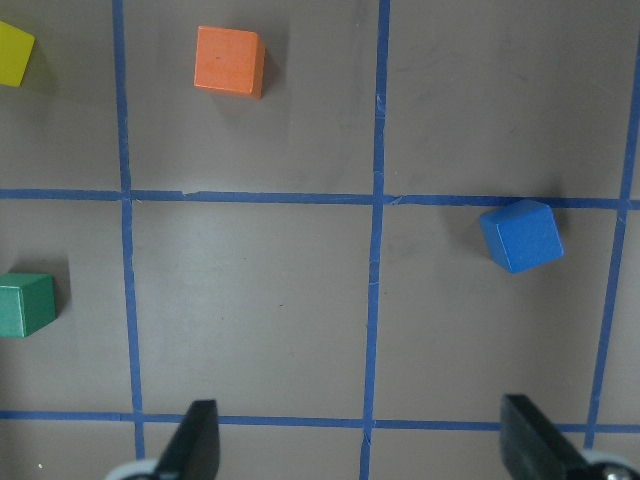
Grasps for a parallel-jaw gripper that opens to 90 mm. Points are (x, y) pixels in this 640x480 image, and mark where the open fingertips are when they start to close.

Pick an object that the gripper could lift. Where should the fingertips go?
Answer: [[501, 197], [532, 269]]

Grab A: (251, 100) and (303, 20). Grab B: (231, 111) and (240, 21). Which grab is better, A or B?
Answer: B

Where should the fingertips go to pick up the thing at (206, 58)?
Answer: [[193, 61], [273, 72]]

